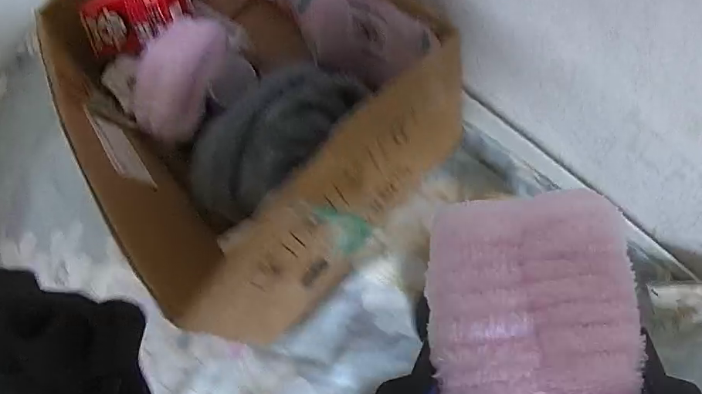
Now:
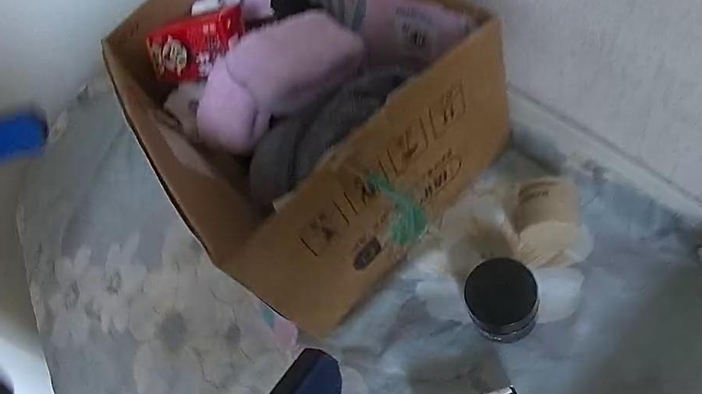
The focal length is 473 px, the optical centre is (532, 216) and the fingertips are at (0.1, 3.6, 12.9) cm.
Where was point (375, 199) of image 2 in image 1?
[323, 228]
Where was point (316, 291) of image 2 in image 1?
[264, 315]
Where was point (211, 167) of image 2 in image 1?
[150, 162]
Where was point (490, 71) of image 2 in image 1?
[445, 85]
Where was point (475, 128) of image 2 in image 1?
[426, 138]
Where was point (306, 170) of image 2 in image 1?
[251, 197]
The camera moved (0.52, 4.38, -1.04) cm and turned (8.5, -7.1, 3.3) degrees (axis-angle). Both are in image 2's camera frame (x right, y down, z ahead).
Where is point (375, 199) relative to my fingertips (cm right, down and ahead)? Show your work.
Match in image 1: (323, 228)
Lens distortion: significant, but it mostly cancels in the depth
Without the rotation = (323, 228) rotated by (-8.5, 7.1, -3.3) degrees = (390, 307)
Shift in y = 307 - 199 = 108 px
Pixels from centre = 307 - 216 = 91 px
Depth = (focal length * move down - pixels from centre * move ahead) / shift = (473 * 4.38 - 91 * (-1.04)) / 108 = (2071.74 - (-94.64)) / 108 = 2166.38 / 108 = 20.1 cm
Right of the camera: about -6.9 cm
Down from the camera: about -0.8 cm
From the fingertips = (right, down, depth) - fingertips = (-6.9, -0.8, 20.1) - (0.1, 3.6, 12.9) = (-7.0, -4.4, 7.2) cm
Is that point where the fingertips would close? no
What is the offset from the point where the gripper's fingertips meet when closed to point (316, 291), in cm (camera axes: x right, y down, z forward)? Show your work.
Match in image 1: (264, 315)
Lens distortion: significant, but it mostly cancels in the depth
Without the rotation = (264, 315) rotated by (-8.5, 7.1, -3.3) degrees = (335, 396)
Shift in y = 396 - 291 = 105 px
Pixels from centre = 396 - 216 = 180 px
Depth = (focal length * move down - pixels from centre * move ahead) / shift = (473 * 4.38 - 180 * (-1.04)) / 105 = (2071.74 - (-187.2)) / 105 = 2258.94 / 105 = 21.5 cm
Right of the camera: about -10.7 cm
Down from the camera: about 3.7 cm
From the fingertips = (right, down, depth) - fingertips = (-10.7, 3.7, 21.5) - (0.1, 3.6, 12.9) = (-10.8, 0.1, 8.6) cm
Is that point where the fingertips would close? no
